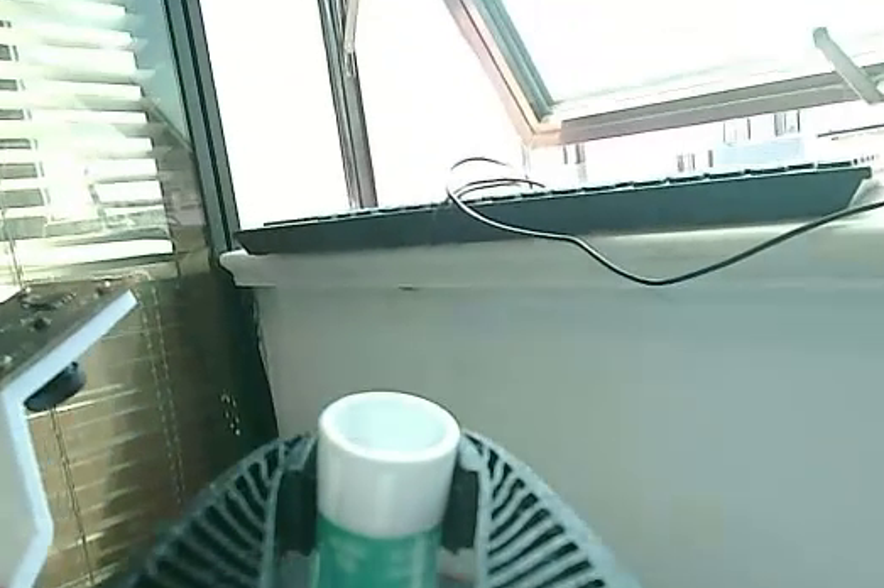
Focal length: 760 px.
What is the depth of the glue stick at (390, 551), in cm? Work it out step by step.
Actual size ≈ 1.8 cm
Endpoints: (317, 547), (437, 554)
Apparent size = sqrt((437 - 317)^2 + (554 - 547)^2) = 120 px
Depth = focal length * actual size / apparent size = 760 * 1.8 / 120 = 11.4 cm
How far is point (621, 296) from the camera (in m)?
0.423
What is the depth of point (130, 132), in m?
0.605
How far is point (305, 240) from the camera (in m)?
0.541
